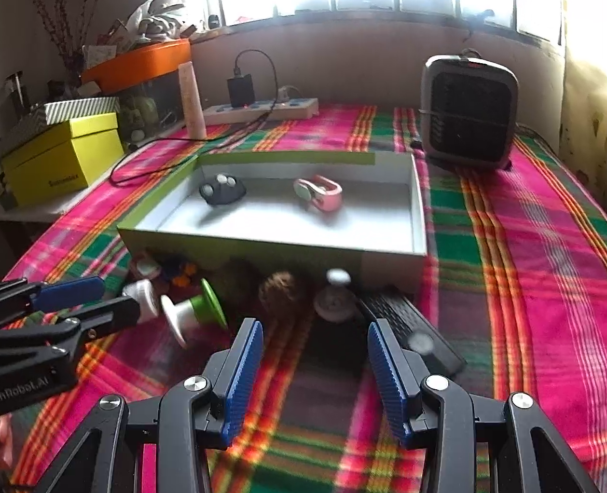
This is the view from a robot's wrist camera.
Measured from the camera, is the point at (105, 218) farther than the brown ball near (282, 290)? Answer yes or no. yes
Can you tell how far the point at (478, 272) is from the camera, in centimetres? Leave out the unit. 18.9
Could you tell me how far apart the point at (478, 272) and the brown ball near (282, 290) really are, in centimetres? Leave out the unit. 14.1
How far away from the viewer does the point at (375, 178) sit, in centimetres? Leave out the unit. 28.8
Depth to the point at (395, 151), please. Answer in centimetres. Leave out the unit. 35.5
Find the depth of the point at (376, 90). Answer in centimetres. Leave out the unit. 58.2
